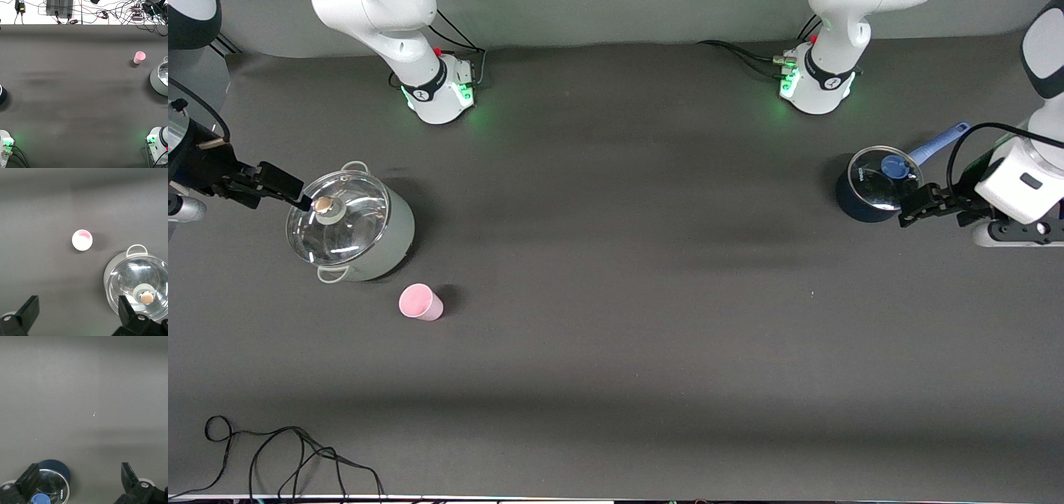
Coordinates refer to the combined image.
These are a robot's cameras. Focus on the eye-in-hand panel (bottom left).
Calculate the tool-frame translation, excluding approach, that aligns the gripper with the blue saucepan located at x=54, y=482. [mm] Return JSON. Positive means right and down.
Answer: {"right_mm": -111, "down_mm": 180}
How far ahead of the fingertips is the blue saucepan located at x=54, y=482, measured along the gripper's pointing direction in mm? Return JSON.
Answer: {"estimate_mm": 296}
